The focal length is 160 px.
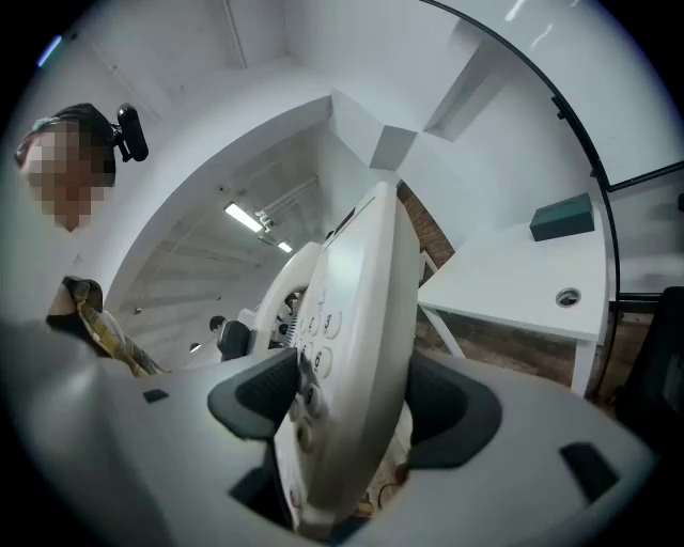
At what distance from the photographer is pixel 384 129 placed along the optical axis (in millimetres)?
599

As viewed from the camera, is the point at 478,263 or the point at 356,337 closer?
the point at 356,337

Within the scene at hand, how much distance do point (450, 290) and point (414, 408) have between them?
2.075ft

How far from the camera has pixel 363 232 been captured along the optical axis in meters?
0.09

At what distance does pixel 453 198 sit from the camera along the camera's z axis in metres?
0.66

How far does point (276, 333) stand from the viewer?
21.6 centimetres

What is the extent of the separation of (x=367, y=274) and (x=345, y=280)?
0.053 ft

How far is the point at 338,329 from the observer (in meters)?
0.07

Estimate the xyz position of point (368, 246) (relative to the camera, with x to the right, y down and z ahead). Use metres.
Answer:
(0.012, -0.013, 0.079)

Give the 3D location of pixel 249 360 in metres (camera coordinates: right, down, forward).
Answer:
(-0.043, 0.041, 0.062)

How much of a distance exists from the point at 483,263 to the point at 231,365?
0.73m

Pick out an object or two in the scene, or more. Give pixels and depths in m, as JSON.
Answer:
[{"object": "telephone", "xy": [352, 343], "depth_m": 0.061}]

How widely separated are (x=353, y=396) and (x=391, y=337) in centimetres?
3.0

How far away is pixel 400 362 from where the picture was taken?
6.9cm

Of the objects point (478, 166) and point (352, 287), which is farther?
point (478, 166)

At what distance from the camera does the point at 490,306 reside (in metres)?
0.36

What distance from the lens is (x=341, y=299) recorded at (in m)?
0.08

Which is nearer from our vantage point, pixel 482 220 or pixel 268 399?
pixel 268 399
